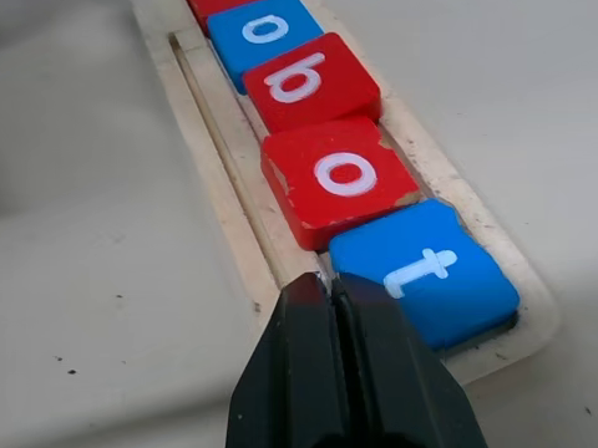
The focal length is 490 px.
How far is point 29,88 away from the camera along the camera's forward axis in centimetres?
16.9

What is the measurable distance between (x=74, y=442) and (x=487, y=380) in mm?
91

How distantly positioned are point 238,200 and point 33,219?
62 millimetres

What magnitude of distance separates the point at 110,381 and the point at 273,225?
5.3cm

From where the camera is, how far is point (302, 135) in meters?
0.124

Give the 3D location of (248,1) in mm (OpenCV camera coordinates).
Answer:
(-17, -73, 162)

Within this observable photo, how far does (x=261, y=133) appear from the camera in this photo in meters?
0.137

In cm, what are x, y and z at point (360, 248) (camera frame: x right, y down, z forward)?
(1.3, 0.5, 10.8)

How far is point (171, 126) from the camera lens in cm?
15.6

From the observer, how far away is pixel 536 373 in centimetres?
10.5

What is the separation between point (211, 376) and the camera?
110 mm

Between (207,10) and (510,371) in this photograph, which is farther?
(207,10)

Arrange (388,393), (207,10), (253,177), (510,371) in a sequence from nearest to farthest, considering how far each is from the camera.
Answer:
(388,393) → (510,371) → (253,177) → (207,10)

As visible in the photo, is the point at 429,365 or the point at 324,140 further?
the point at 324,140

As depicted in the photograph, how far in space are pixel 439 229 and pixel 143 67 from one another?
120 millimetres

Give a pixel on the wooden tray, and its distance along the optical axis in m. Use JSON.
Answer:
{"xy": [213, 151], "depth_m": 0.136}

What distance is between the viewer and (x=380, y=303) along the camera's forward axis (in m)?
0.079

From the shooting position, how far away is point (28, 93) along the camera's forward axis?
6.62 inches
